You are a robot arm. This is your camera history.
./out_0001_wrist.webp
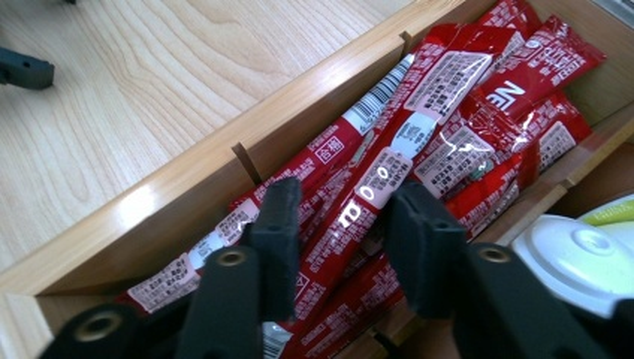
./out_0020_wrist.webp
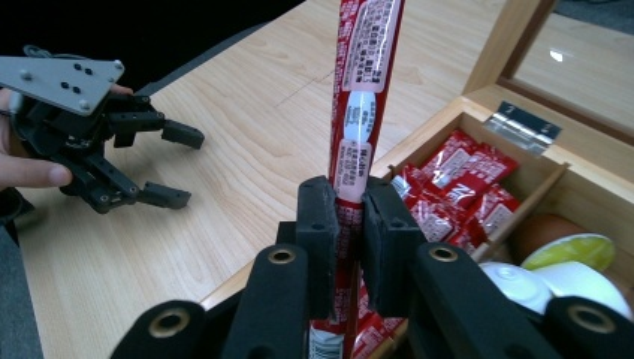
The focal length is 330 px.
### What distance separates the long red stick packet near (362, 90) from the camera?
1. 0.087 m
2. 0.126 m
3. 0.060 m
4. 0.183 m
1.

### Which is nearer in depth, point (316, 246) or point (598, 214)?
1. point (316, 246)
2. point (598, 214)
1.

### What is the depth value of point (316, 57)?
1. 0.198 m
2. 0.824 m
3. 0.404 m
3.

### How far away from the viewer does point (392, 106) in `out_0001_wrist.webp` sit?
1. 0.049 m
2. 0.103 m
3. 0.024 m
2.

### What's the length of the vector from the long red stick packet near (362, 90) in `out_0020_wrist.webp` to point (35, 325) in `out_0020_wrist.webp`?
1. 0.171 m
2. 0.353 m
2.

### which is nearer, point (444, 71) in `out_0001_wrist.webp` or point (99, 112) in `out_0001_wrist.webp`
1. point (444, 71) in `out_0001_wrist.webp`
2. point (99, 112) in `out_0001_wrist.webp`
1.

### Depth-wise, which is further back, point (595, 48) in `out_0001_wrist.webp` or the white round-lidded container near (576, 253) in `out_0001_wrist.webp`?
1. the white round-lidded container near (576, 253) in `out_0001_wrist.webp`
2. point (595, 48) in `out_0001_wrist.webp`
2.

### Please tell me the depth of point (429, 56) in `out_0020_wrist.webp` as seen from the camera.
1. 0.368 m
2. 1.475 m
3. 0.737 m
1.

